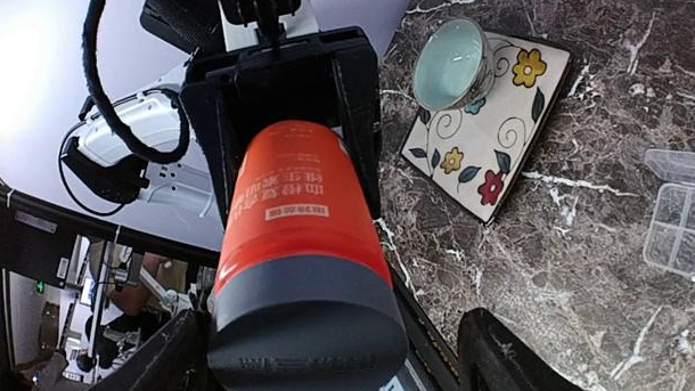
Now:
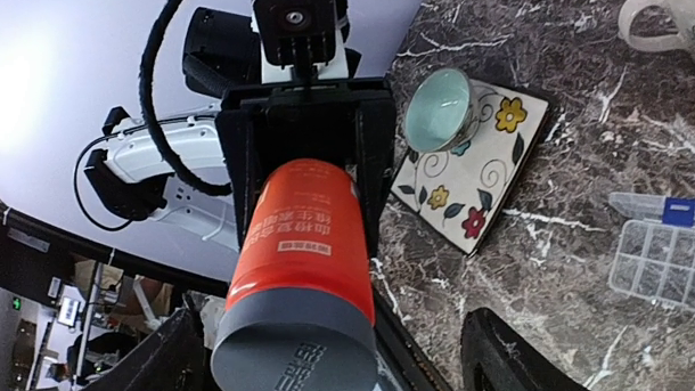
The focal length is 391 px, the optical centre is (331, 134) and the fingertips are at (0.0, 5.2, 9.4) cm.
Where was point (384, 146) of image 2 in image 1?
[369, 96]
